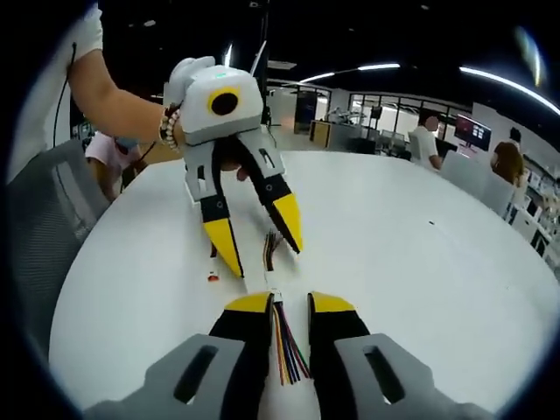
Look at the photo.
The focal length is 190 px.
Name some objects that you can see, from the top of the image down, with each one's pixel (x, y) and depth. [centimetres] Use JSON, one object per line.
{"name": "black computer monitor", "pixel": [375, 111], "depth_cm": 383.5}
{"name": "beaded bracelet", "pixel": [171, 115], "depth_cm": 17.5}
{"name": "gray mesh office chair", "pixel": [383, 142], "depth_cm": 458.4}

